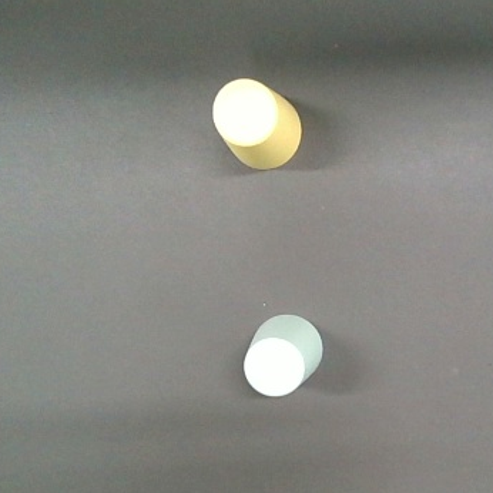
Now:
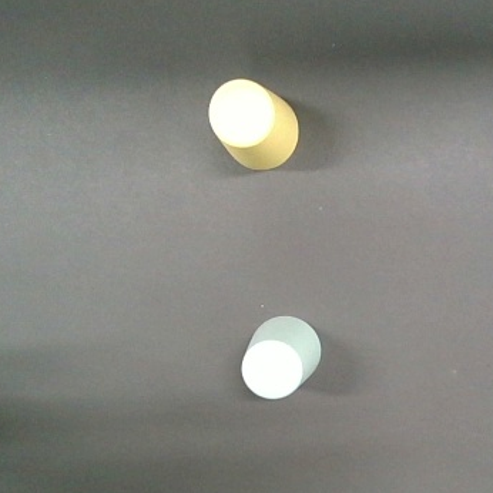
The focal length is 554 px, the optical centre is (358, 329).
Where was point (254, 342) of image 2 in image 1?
[256, 340]
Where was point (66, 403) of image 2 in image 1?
[68, 402]
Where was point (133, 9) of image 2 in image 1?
[137, 9]
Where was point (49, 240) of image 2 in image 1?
[52, 238]
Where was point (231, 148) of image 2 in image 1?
[234, 148]
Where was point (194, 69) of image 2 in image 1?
[198, 69]
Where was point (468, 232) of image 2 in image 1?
[469, 232]
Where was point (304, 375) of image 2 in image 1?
[305, 373]
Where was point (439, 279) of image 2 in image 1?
[440, 279]
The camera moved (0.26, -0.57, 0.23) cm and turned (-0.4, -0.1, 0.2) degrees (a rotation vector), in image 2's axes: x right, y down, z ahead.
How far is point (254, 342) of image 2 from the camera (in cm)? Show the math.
Same point in image 1: (256, 340)
Lens distortion: small
Without the rotation = (256, 340) rotated by (0.4, 0.1, -0.2) degrees = (257, 336)
Shift in y = 336 - 342 = -6 px, too small to triangulate
Depth by eye ≈ 53.4 cm
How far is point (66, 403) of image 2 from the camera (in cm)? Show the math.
Same point in image 1: (68, 402)
Lens distortion: small
Without the rotation = (68, 402) rotated by (0.4, 0.1, -0.2) degrees = (70, 399)
Shift in x = 70 - 66 = 4 px, too small to triangulate
Depth by eye ≈ 61.2 cm
